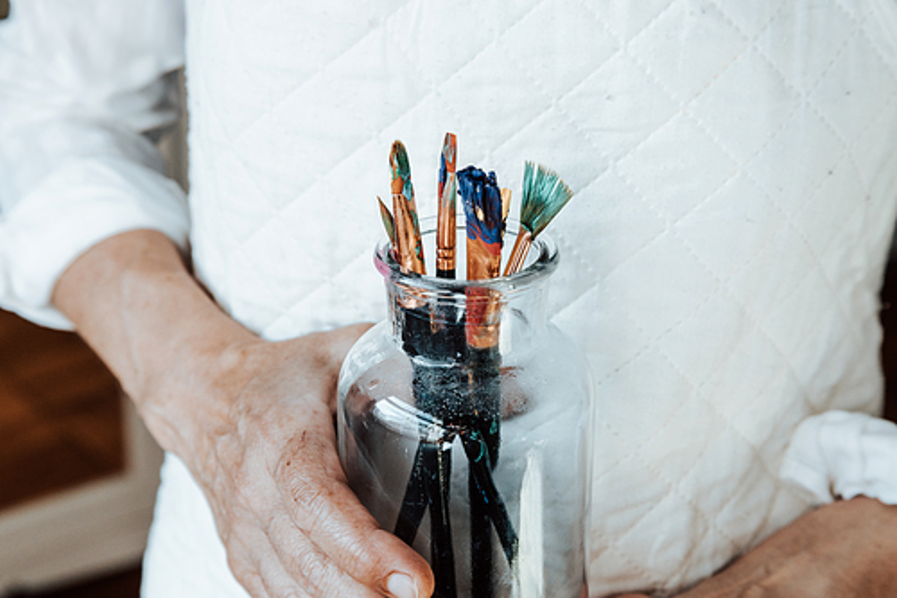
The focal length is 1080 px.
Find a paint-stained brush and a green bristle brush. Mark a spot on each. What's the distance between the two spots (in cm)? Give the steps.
Paint-stained brush: pixel (447, 209), depth ~ 46.3 cm
Green bristle brush: pixel (537, 211), depth ~ 47.9 cm
Difference across the image ~ 4.0 cm
Depth difference = 47.9 - 46.3 = 1.6 cm
Straight-line distance = sqrt(difference across the image**2 + depth difference**2) = sqrt(4.0**2 + 1.6**2) = 4.3 cm
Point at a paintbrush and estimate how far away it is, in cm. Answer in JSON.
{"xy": [424, 386], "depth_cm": 47.8}
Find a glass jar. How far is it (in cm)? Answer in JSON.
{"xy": [474, 430], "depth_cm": 46.8}
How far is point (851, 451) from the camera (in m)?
0.646
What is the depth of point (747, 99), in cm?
58.4
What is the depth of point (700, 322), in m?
0.626
